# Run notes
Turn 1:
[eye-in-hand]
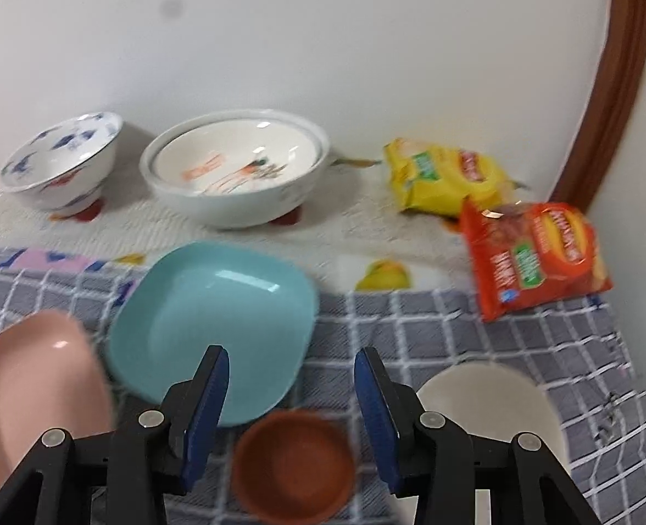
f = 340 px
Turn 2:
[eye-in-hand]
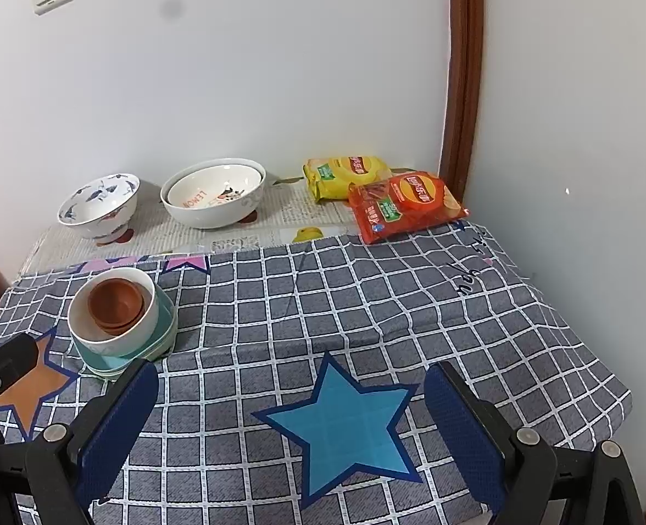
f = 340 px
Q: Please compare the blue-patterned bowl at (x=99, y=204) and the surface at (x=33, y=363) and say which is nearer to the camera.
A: surface at (x=33, y=363)
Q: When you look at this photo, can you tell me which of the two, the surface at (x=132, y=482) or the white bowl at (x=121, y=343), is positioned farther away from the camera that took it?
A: white bowl at (x=121, y=343)
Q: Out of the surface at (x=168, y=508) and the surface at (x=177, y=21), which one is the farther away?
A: surface at (x=177, y=21)
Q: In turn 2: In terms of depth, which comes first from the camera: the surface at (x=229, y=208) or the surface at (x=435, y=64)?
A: surface at (x=229, y=208)
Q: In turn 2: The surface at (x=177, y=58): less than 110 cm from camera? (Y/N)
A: Y
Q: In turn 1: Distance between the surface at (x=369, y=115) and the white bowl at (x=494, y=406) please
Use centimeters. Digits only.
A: 37
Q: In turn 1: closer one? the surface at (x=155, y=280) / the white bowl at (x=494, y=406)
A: white bowl at (x=494, y=406)
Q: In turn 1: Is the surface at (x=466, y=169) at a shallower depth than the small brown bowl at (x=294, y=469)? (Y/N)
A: N
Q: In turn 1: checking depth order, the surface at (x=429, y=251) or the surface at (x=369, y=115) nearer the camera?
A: surface at (x=429, y=251)
